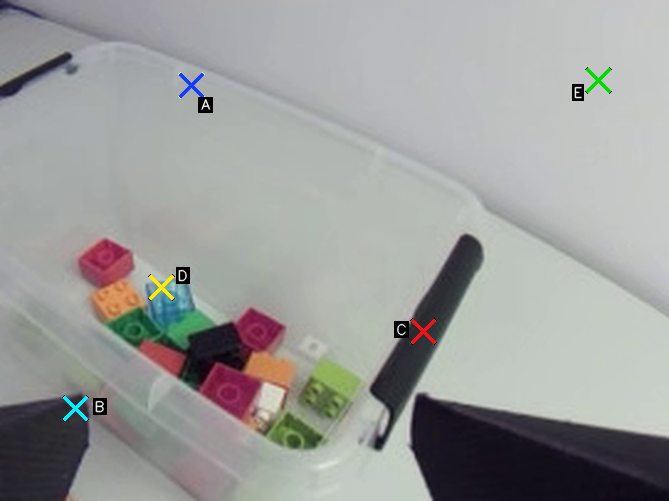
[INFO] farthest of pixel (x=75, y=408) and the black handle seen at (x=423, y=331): The black handle seen at (x=423, y=331).
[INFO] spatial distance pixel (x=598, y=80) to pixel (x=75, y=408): 52.0 centimetres.
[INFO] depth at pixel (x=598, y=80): 47.2 centimetres.
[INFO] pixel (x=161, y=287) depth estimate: 40.2 centimetres.
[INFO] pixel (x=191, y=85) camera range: 34.0 centimetres.
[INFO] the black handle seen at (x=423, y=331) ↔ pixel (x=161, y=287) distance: 24.6 centimetres.
